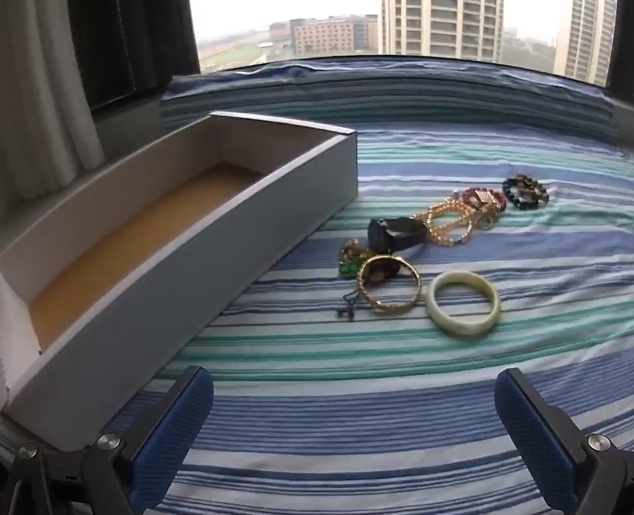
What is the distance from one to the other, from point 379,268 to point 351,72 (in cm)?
51.3

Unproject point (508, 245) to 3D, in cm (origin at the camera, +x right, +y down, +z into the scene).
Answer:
(22.9, -1.7, 36.1)

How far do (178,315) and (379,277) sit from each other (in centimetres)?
20.1

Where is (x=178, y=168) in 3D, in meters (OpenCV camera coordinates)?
(-0.244, -0.156, 0.541)

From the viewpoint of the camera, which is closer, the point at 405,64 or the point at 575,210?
the point at 575,210

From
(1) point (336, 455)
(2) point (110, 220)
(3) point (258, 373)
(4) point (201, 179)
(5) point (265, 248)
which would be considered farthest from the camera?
(4) point (201, 179)

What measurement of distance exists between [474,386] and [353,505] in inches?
5.37

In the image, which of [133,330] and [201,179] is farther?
[201,179]

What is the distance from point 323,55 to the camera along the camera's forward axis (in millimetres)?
767

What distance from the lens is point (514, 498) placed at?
163 mm

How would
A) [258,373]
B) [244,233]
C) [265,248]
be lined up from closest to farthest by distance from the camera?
[258,373] < [244,233] < [265,248]

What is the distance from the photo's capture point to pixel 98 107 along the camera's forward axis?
0.809 meters

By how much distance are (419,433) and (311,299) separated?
16.6 cm

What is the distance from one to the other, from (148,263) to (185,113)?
0.599m

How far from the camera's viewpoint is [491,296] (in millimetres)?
300

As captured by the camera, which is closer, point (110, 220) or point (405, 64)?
point (110, 220)

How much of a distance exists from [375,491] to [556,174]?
581mm

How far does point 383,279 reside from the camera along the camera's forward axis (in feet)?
1.126

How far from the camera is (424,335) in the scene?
0.939ft

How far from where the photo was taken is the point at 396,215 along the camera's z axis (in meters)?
0.425

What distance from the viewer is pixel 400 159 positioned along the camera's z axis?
1.783 ft

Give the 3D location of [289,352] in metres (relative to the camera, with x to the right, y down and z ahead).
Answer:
(-0.025, 0.083, 0.289)

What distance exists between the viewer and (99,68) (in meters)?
0.728
